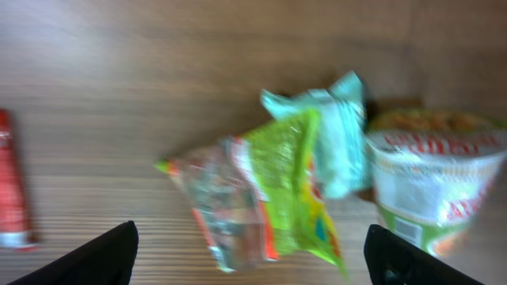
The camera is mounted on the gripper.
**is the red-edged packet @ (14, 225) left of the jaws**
yep

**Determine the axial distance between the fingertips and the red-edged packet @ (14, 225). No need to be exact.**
roughly 13 centimetres

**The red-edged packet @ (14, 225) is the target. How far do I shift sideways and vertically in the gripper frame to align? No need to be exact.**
left: 24 centimetres, down: 11 centimetres

